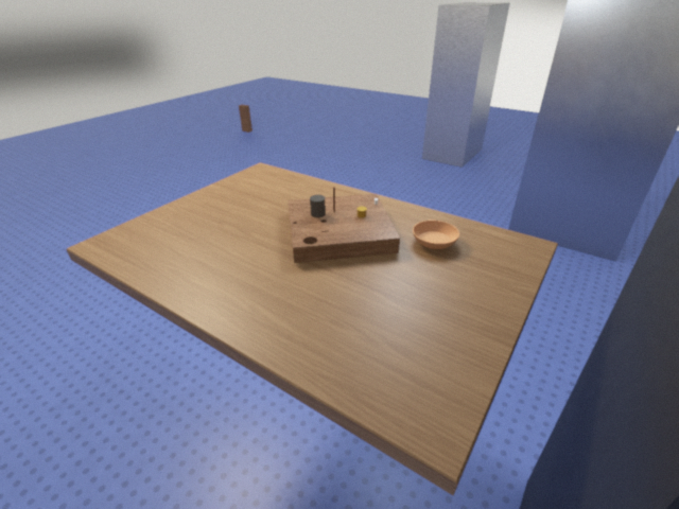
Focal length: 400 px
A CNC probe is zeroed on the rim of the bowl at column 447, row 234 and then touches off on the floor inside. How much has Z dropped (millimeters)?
20 mm
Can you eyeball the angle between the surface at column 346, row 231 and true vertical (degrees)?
90 degrees
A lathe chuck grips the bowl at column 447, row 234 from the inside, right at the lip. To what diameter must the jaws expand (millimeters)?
86 mm
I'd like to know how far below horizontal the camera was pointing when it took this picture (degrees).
34 degrees
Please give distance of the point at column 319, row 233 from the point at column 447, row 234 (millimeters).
255 mm
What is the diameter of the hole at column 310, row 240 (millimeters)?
27 mm
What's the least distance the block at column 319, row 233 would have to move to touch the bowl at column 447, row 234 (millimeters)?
34 mm
